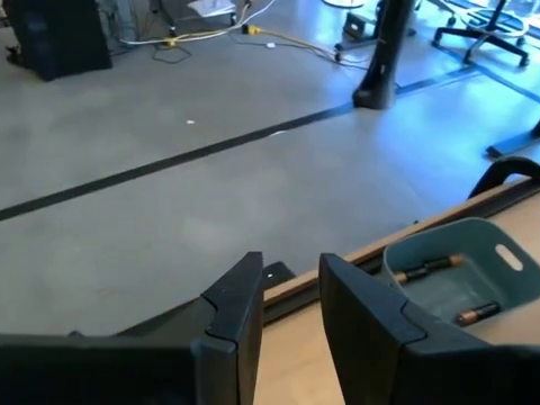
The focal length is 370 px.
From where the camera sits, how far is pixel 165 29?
2.730 metres

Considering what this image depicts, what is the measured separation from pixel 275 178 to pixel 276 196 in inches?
4.75

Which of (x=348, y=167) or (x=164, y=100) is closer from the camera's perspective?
(x=348, y=167)

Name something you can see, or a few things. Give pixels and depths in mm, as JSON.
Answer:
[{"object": "grey-blue dish", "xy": [469, 270], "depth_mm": 446}]

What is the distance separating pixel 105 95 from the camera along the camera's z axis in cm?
216.5

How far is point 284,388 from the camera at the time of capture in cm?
34.5

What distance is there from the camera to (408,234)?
0.458 metres

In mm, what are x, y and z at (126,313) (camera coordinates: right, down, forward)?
(-497, 384, 1226)

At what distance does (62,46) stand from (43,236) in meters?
1.382

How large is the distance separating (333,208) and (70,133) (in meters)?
1.439

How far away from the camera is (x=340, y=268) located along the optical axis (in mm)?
93

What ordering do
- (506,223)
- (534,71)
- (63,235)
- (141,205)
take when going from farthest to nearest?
1. (534,71)
2. (141,205)
3. (63,235)
4. (506,223)

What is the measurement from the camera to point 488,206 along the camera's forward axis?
515 millimetres

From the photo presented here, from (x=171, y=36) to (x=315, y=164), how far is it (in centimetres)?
165.6

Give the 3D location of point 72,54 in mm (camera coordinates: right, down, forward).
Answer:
(-1253, -940, 2230)

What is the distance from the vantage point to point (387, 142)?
2.007 meters

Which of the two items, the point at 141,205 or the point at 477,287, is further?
the point at 141,205

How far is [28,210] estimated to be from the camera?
1512 millimetres
